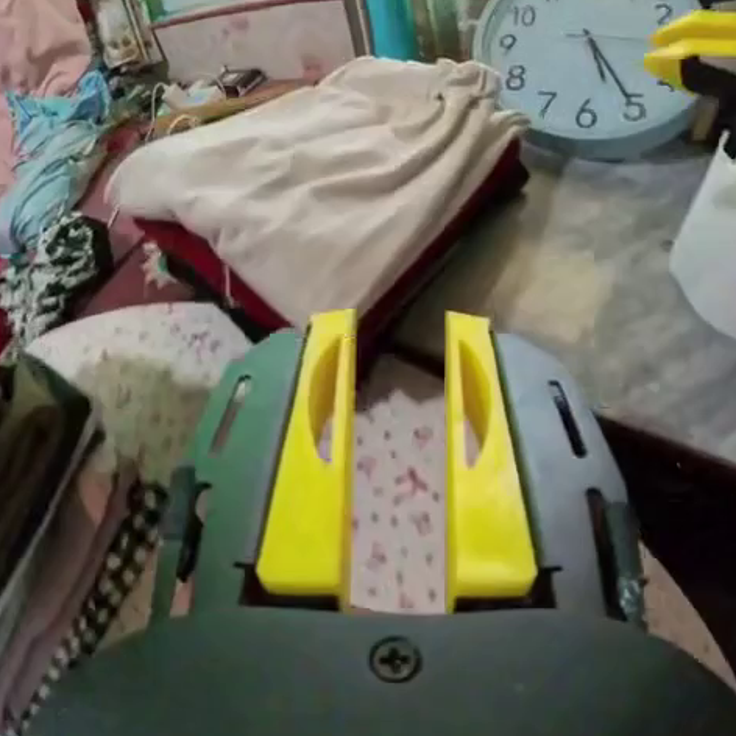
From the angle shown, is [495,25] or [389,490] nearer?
[389,490]

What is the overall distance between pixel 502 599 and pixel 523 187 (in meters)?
0.528

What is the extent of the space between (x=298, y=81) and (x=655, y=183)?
1042 mm

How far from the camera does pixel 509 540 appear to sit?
0.229 ft

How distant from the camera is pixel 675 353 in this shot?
347 millimetres

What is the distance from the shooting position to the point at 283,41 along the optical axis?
1000 millimetres

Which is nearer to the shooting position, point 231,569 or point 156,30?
point 231,569

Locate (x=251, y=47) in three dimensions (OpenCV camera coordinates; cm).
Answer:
(-36.7, -94.7, 107.2)

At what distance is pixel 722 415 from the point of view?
304 millimetres

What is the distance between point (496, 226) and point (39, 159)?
1377 millimetres

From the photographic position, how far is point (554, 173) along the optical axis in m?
0.506

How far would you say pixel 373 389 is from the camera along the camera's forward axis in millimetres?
419

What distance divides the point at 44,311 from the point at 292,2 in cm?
94.1

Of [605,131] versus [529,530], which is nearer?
[529,530]

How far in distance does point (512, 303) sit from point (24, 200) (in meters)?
1.278

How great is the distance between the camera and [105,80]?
46.37 inches

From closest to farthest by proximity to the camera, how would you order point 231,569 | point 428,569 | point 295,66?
point 231,569
point 428,569
point 295,66

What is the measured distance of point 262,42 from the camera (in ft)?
3.397

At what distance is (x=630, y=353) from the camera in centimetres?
36.9

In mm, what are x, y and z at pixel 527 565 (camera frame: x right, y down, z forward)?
(26, 33, 66)

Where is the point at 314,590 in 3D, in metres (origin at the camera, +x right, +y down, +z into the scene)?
(-0.009, 0.036, 0.066)

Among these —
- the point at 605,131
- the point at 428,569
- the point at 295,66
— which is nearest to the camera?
the point at 428,569

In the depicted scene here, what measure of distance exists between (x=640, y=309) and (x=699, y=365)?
85mm
